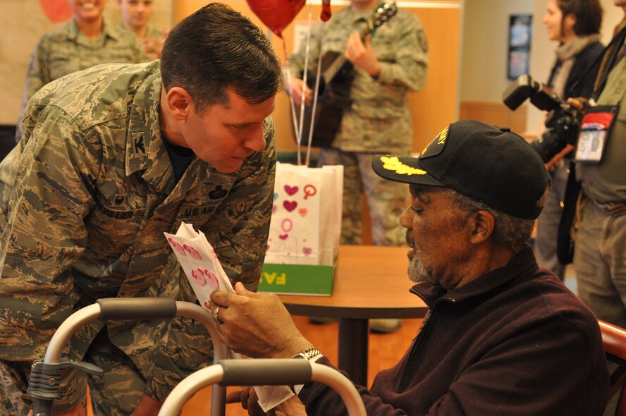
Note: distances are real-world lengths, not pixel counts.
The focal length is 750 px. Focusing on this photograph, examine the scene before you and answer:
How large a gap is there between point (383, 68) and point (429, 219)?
107 inches

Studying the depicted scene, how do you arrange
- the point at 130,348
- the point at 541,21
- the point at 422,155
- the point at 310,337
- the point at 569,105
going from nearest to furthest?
the point at 422,155 → the point at 130,348 → the point at 569,105 → the point at 310,337 → the point at 541,21

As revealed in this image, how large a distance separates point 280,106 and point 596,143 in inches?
116

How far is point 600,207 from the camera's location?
274cm

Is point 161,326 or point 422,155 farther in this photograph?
point 161,326

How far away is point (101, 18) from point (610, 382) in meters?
4.12

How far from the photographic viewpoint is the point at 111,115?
158 cm

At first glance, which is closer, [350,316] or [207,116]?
[207,116]

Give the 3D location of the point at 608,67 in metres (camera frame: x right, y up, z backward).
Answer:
(1.16, 0.55, -2.93)

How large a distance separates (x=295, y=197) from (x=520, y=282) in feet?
3.16

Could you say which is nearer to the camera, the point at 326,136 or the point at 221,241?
the point at 221,241

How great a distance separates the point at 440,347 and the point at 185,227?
549 mm

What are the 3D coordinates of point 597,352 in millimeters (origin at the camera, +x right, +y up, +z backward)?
(501, -254, -1314)

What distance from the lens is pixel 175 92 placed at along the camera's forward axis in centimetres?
151

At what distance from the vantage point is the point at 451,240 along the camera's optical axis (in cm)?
148

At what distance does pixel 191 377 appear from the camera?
1082 millimetres

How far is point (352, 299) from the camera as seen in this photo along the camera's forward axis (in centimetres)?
220

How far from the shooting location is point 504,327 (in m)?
1.34

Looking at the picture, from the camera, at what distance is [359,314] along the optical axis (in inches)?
83.1

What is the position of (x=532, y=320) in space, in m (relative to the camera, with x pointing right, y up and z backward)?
(0.38, -0.20, -1.30)

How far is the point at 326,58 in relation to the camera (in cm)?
426

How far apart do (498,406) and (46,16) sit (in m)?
5.28

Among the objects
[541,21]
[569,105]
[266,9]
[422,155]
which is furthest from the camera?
[541,21]
